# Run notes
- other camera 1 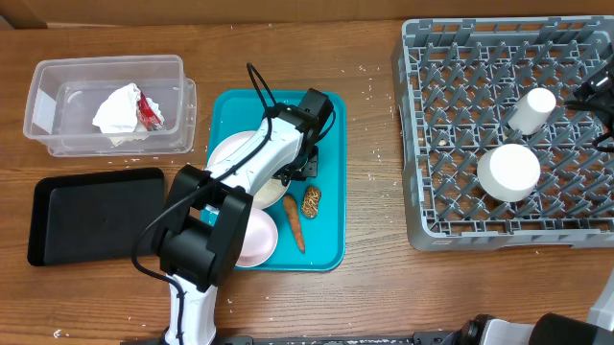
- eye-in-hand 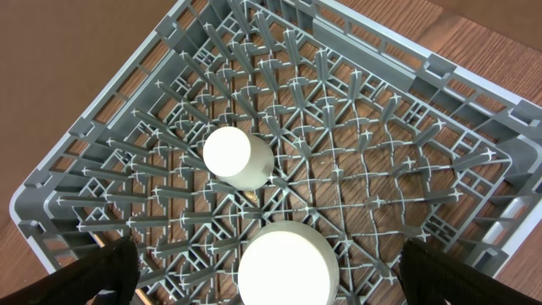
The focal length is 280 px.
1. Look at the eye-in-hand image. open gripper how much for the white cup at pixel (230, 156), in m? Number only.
0.063
